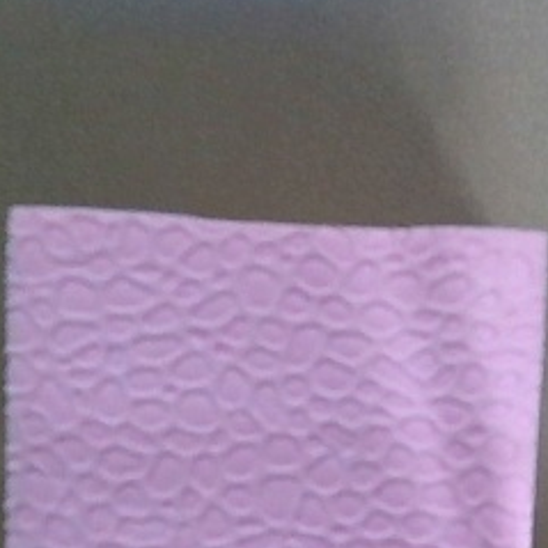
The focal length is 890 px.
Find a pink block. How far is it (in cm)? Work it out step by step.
Pixel: (276, 420)
Opposite edges: (8, 475), (533, 502)
Size in the image = sqrt((533 - 8)**2 + (502 - 475)**2) = 526 px
Actual size ~ 5.9 cm
Distance = focal length * actual size / size in the image = 890 * 5.9 / 526 = 10.0 cm
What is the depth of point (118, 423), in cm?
9.8
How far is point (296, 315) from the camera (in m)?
0.096
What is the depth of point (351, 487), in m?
0.097
